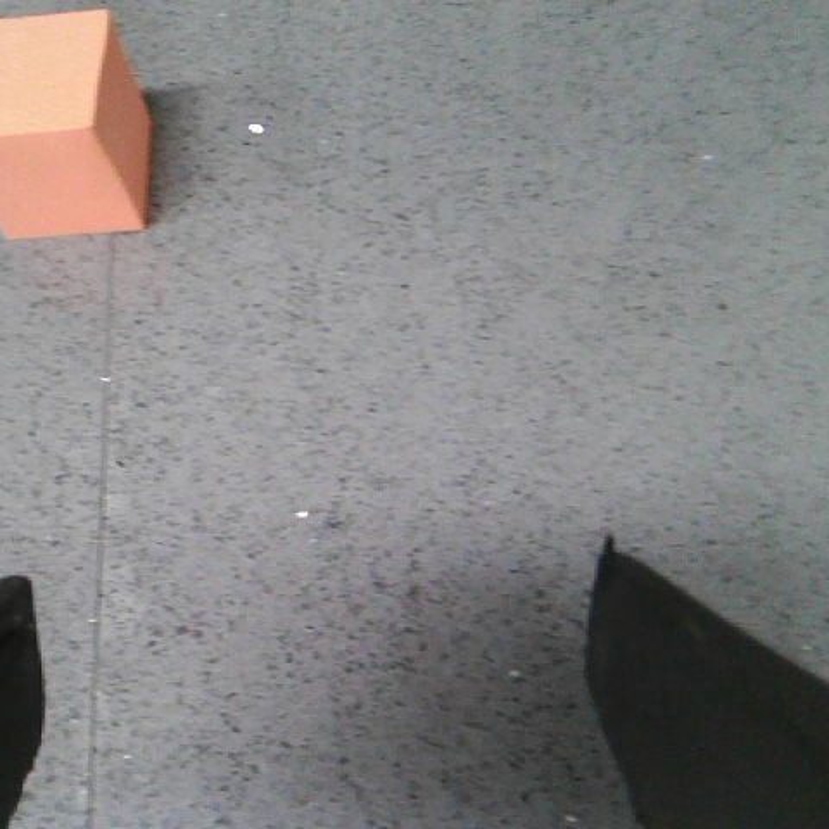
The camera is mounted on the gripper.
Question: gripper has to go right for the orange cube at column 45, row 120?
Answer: no

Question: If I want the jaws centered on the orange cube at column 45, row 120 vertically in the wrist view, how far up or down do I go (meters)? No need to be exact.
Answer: up 0.06

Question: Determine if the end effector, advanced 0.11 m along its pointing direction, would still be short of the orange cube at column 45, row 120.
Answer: yes

